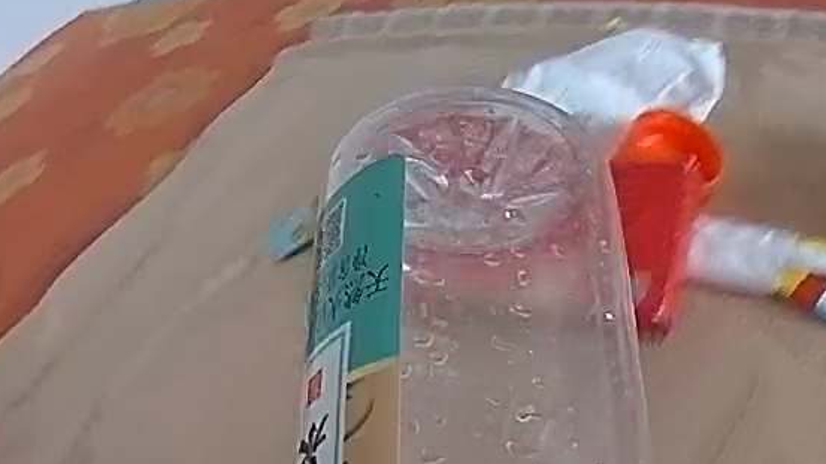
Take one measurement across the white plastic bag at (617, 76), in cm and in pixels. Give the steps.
Real size ~ 11.2 cm
Edge pixels: (505, 83), (723, 70)
Apparent size = sqrt((723 - 505)**2 + (83 - 70)**2) = 218 px
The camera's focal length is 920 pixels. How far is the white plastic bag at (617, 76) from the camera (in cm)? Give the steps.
Distance from the camera = focal length * real size / apparent size = 920 * 11.2 / 218 = 47.3 cm
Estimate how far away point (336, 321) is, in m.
0.13
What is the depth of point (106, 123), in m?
0.71
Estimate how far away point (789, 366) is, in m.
0.34
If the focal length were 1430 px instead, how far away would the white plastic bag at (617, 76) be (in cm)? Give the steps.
Distance from the camera = focal length * real size / apparent size = 1430 * 11.2 / 218 = 73.5 cm
